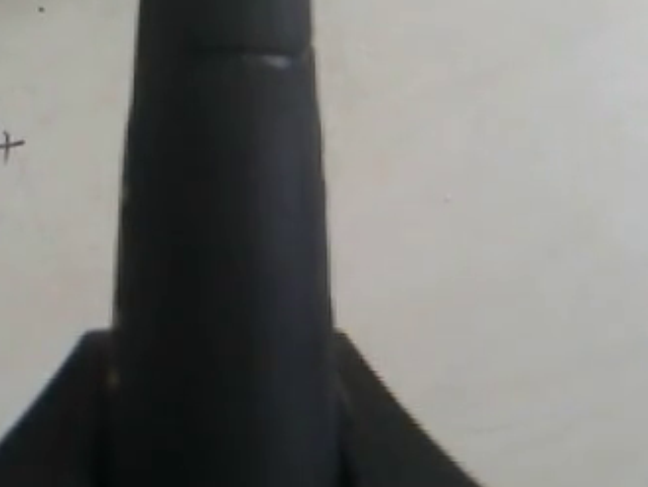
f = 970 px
The camera is separated from the surface at column 582, row 306 by 29.8 centimetres.
As the crow flies, the handle near column 225, row 103 to the surface at column 582, row 306 is 22.7 centimetres.
The camera depth at the handle near column 225, row 103 is 8.9 centimetres.
The z-distance from the camera to the surface at column 487, row 142 is 30.1 centimetres.
The distance from the surface at column 554, row 426 to the surface at column 613, row 243 is 5.7 centimetres.
